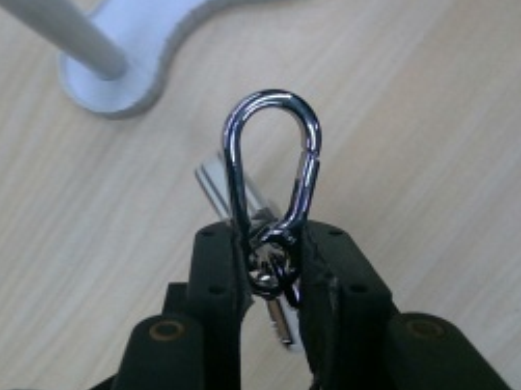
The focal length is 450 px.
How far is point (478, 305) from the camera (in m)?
0.253
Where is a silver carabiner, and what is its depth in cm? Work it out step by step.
Position in the image: (279, 233)
Opposite edges: (271, 90), (271, 297)
Apparent span = 297 - 90 = 207 px
Real span ≈ 4.4 cm
Depth = focal length * real span / apparent span = 450 * 4.4 / 207 = 9.6 cm
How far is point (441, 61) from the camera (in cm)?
24.9
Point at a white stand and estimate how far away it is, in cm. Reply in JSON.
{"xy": [104, 90], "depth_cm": 25.8}
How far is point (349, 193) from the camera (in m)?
0.258
